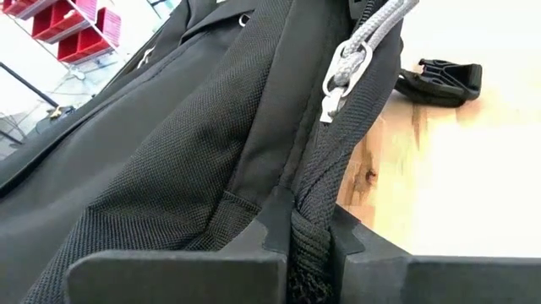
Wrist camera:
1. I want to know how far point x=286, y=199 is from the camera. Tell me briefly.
9.3 centimeters from the camera.
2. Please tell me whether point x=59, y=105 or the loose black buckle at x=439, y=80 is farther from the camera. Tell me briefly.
Point x=59, y=105 is the farther one.
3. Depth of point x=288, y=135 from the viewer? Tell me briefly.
About 12.9 centimeters.
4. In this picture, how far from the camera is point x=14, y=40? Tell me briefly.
Depth: 308.4 centimeters.
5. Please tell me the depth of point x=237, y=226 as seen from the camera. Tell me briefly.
It's about 12.6 centimeters away.
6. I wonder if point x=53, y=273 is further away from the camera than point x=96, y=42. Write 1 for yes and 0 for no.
0
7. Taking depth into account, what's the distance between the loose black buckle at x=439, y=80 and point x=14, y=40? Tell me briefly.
I get 438.8 centimeters.
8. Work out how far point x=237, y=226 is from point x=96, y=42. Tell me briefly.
393.6 centimeters or so.
